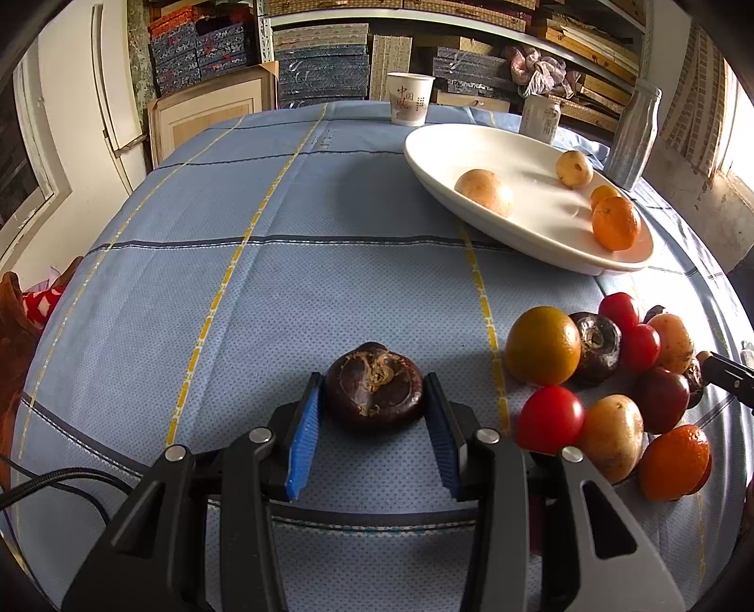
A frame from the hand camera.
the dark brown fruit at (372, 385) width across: 3.7 cm
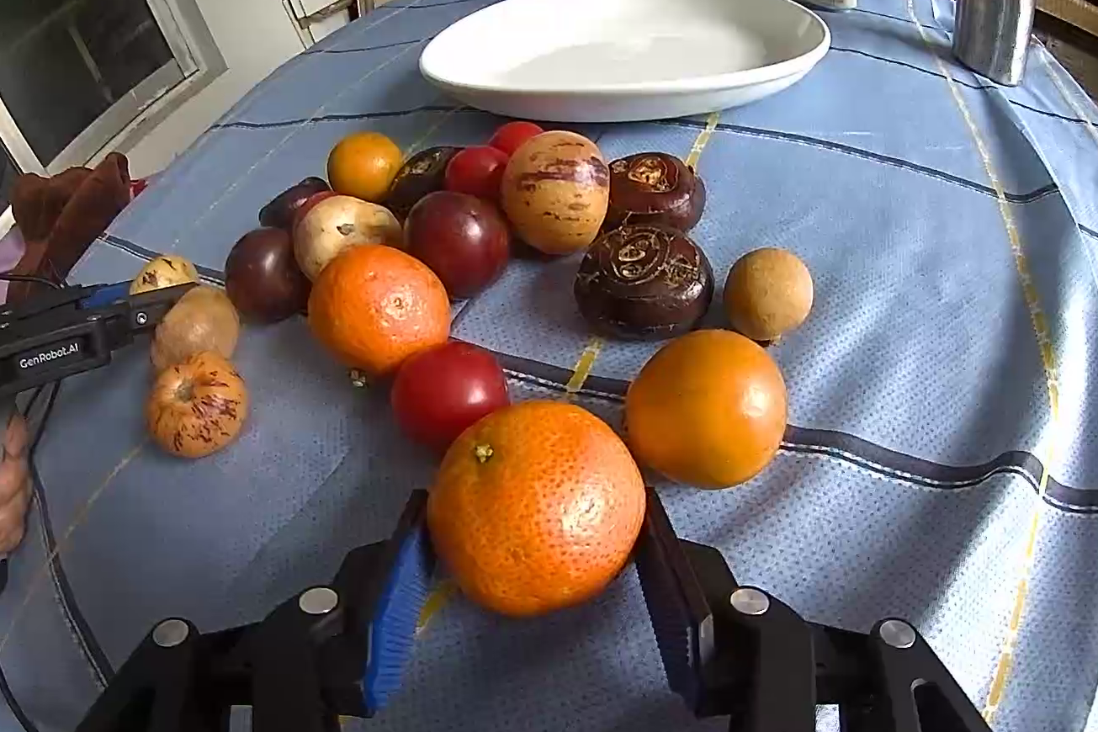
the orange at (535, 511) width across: 4.3 cm
